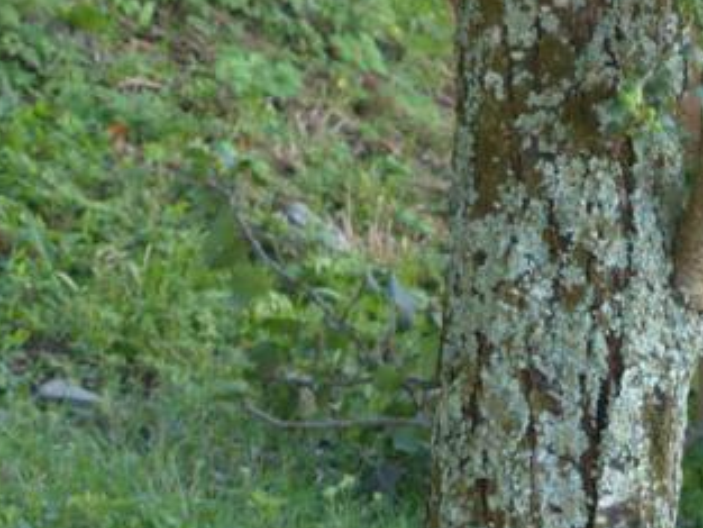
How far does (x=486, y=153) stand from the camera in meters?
7.67

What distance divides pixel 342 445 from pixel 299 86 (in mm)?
5973

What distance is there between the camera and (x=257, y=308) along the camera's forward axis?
1521 cm

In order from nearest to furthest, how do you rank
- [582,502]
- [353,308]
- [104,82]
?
[582,502] → [353,308] → [104,82]

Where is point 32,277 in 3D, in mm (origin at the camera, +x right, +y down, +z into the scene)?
(-990, 42, 14807)

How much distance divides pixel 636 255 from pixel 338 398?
5.76 metres

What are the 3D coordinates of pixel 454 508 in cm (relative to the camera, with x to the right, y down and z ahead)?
(17, 40, 780)

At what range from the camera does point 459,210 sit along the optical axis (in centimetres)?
780

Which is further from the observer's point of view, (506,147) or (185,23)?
(185,23)

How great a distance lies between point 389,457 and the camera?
12756 millimetres

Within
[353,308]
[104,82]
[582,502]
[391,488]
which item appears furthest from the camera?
[104,82]

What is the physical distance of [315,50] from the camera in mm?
19583

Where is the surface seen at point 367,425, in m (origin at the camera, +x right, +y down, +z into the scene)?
(0.04, 0.43, 12.63)

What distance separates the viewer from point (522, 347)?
25.0ft

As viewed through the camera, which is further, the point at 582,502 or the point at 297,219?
the point at 297,219

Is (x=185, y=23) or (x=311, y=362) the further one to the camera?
(x=185, y=23)

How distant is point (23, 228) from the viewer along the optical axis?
15284 millimetres

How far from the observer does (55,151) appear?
54.0 ft

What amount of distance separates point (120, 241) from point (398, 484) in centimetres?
320

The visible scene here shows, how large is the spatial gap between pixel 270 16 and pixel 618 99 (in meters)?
12.3

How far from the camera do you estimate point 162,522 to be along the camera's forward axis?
1158cm

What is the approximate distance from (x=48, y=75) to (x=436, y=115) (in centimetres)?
255

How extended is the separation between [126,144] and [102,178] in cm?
75
